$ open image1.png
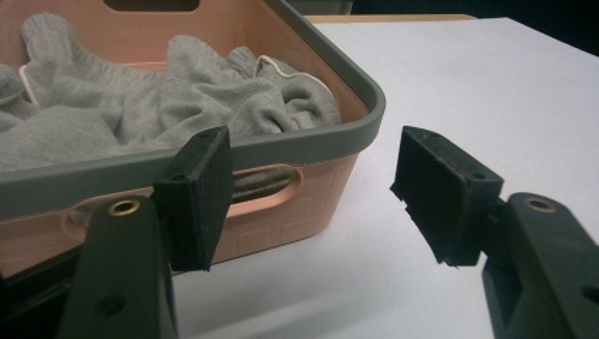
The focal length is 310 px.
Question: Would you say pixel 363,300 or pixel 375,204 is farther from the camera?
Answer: pixel 375,204

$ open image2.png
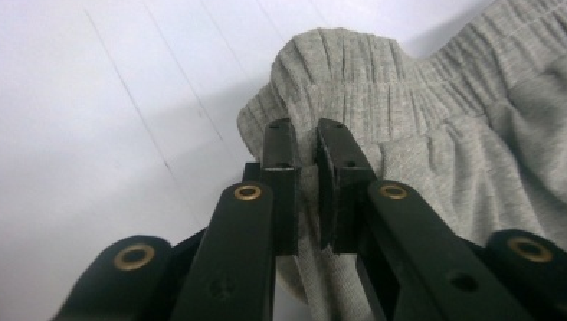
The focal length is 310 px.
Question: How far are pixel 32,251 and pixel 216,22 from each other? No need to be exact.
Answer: ~15 cm

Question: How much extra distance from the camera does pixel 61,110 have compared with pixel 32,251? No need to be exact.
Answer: Around 2 cm deeper.

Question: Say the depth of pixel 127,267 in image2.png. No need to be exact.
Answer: Looks like 6 cm.

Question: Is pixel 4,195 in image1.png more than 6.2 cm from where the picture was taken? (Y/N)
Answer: Y.

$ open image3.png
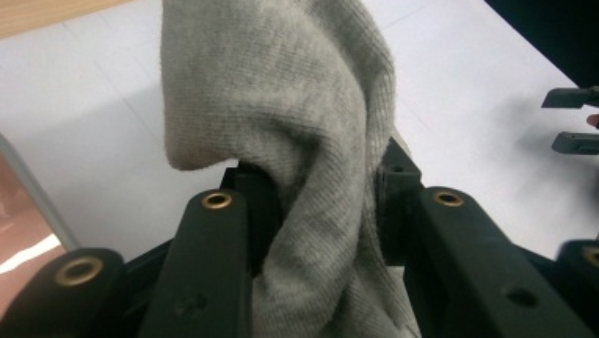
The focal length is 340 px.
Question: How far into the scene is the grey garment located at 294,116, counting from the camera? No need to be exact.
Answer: Roughly 8 cm.

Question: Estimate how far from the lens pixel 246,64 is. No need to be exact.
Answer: 8 cm or so.

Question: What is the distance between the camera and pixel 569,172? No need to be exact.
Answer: 41 cm from the camera.

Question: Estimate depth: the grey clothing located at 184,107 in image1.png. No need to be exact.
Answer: Looks like 18 cm.

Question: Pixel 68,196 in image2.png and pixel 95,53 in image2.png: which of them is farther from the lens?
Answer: That's pixel 95,53 in image2.png.

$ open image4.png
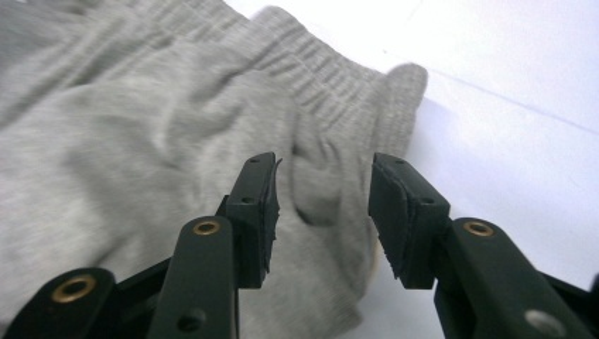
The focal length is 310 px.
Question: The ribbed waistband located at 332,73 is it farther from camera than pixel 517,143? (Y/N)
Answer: Y.

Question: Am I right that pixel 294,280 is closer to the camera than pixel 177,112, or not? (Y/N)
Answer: Y.

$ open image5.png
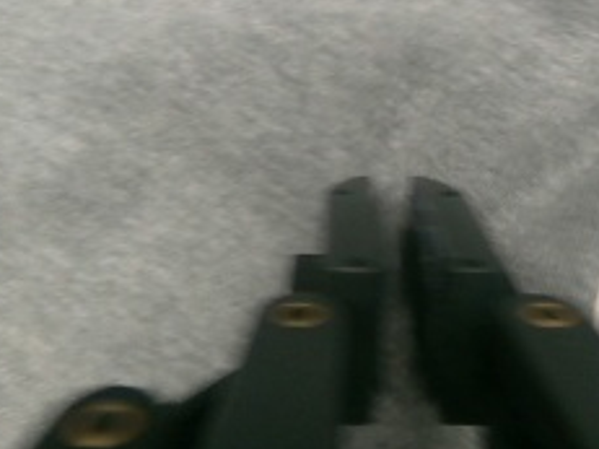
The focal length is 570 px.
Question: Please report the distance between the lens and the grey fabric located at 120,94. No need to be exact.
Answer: Roughly 11 cm.

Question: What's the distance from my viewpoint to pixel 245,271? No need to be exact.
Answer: That's 10 cm.

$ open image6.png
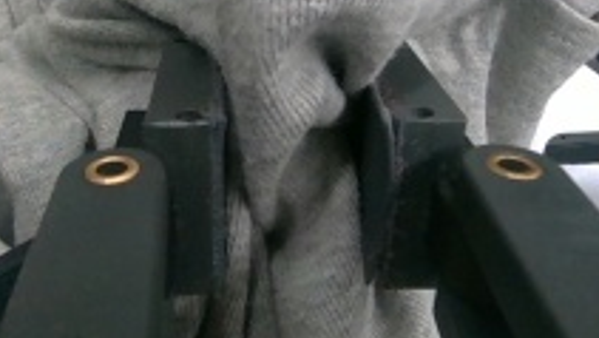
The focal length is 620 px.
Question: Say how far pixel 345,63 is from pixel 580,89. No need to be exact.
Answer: roughly 47 cm

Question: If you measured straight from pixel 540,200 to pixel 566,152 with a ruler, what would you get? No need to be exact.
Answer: Looks like 34 cm.

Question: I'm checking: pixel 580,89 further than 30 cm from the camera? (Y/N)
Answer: Y.

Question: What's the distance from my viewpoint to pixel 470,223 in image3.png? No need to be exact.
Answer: Close to 7 cm.

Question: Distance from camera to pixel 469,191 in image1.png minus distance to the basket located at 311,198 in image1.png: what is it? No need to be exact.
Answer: Looks like -8 cm.

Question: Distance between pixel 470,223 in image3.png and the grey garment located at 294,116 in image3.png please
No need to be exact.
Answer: ~5 cm

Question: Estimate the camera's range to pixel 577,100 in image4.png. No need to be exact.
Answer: I'd say 16 cm.

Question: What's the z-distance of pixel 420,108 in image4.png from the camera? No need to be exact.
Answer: Estimated at 17 cm.

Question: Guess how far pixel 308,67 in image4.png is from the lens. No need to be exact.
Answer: It's 19 cm away.

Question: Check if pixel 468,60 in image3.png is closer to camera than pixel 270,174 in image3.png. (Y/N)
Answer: N.

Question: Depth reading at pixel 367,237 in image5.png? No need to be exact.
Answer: Estimated at 8 cm.

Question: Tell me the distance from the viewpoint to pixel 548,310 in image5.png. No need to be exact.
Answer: Pixel 548,310 in image5.png sits about 7 cm away.

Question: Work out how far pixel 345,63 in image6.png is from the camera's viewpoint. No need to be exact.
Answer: Pixel 345,63 in image6.png sits about 9 cm away.

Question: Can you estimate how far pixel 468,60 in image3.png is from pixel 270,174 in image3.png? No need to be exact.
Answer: Around 45 cm, point to point.

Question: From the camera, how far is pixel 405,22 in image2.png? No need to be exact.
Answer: Around 20 cm.

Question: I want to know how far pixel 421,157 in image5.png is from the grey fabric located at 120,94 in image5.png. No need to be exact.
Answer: Roughly 6 cm in a straight line.

